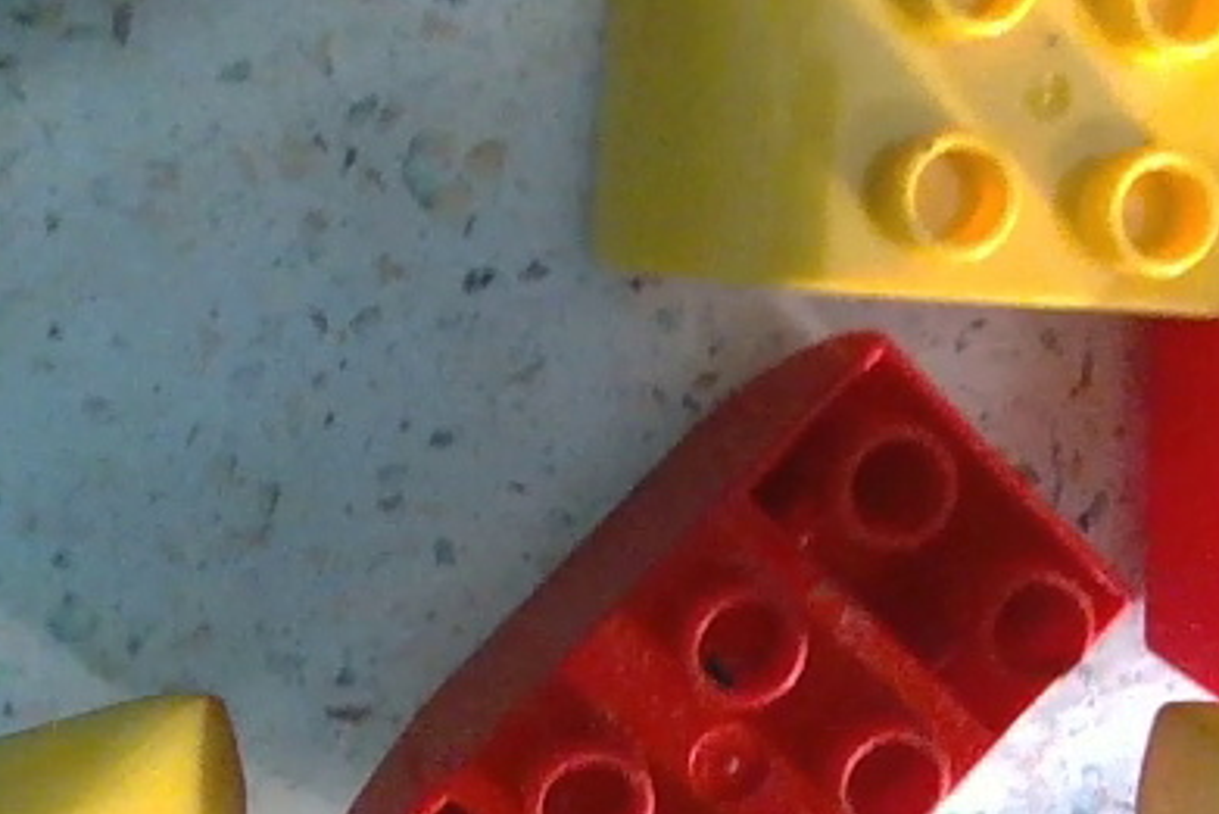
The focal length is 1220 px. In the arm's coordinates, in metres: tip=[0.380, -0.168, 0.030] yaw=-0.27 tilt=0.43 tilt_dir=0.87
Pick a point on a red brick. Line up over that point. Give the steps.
Red brick: at (718, 728)
Spot straight below the gripper: (686, 765)
Offset right in the picture ≈ 0.002 m
Offset up in the picture ≈ 0.004 m
Picture right, in the arm's axes = (cos(yaw), sin(yaw)) = (cos(-0.27), sin(-0.27)) = (0.964, -0.267)
Picture up, in the arm's axes = (-sin(yaw), cos(yaw)) = (0.267, 0.964)
Move = offset right * picture right + offset up * picture up = 0.002 * (0.964, -0.267) + 0.004 * (0.267, 0.964) = (0.003, 0.003) m
New position = tip + move = (0.380, -0.168) + (0.003, 0.003) = (0.383, -0.165) m
Distance to move = sqrt(0.003^2 + 0.003^2) = 0.004 m
Lined up before moving (within 0.02 m)? 0.004 < 0.02, so yes
